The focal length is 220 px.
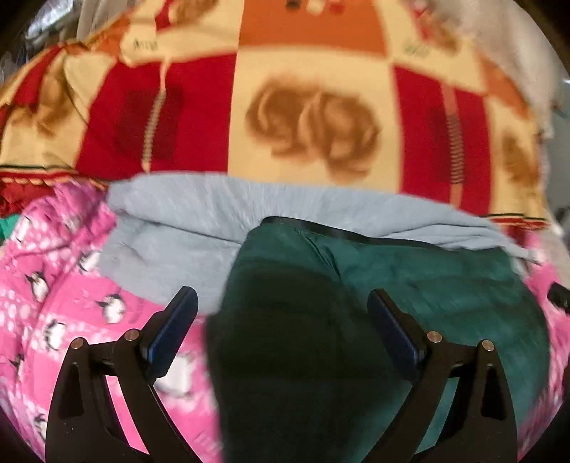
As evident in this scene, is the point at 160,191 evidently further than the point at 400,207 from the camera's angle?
No

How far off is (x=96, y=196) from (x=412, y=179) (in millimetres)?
485

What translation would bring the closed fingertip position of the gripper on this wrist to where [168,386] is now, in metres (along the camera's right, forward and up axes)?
(-0.097, 0.003, -0.095)

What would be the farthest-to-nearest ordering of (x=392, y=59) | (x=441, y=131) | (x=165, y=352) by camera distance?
(x=441, y=131) > (x=392, y=59) > (x=165, y=352)

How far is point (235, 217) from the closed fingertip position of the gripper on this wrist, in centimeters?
14.0

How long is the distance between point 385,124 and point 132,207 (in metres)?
0.373

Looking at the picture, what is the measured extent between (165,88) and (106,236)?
252 mm

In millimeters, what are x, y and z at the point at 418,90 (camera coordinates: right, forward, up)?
(228, 257, 240)

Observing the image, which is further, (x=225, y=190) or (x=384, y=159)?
(x=384, y=159)

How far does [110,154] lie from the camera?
234 millimetres

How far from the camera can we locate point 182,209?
240mm

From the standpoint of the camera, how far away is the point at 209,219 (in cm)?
24.1

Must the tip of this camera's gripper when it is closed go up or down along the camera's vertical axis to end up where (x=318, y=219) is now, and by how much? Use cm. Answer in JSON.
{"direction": "up", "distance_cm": 5.1}

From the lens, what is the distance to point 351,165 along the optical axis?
0.292 metres

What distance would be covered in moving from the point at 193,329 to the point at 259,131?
259mm

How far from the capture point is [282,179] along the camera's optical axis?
11.67 inches

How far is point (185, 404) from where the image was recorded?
0.412 ft

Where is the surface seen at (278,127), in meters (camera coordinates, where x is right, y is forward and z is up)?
(-0.006, 0.282, 0.148)

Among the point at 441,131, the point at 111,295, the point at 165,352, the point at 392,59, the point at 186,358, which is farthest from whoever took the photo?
the point at 441,131

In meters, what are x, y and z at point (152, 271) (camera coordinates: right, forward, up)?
(-0.141, 0.206, -0.041)

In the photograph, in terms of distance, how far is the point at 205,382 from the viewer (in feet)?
0.485

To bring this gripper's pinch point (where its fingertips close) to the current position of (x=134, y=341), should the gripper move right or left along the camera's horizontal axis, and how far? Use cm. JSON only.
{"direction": "left", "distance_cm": 5.6}

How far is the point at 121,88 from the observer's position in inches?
8.85

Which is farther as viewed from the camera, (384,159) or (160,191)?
(384,159)

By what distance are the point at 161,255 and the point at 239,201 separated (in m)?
0.114

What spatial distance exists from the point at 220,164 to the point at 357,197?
19.5 centimetres

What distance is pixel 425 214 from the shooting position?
283 mm
